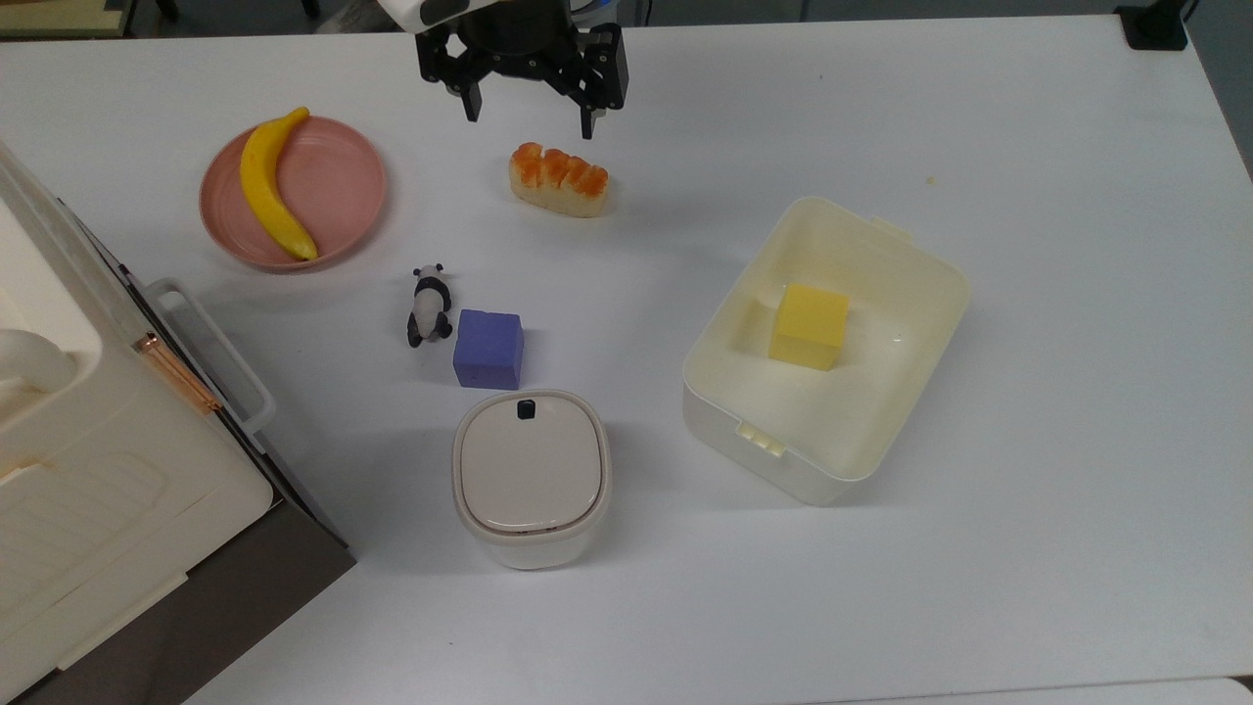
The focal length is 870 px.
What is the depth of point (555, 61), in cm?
61.0
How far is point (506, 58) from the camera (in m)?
0.616
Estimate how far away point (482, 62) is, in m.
0.616
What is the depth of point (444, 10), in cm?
50.7
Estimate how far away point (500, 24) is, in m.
0.550
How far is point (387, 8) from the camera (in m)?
0.498
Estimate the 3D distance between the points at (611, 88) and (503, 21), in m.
0.104
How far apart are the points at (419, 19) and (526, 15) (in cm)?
7.2
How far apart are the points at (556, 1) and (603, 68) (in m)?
0.064
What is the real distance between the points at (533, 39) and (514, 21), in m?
0.022
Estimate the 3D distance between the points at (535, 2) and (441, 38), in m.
0.107
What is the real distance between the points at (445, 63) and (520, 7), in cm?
13.3
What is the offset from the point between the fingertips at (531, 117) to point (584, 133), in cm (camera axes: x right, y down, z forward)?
4.3, 1.5, -1.2
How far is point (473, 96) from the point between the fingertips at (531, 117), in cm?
4.8
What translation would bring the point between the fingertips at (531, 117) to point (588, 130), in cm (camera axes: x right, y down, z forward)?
4.7, 1.4, -1.6
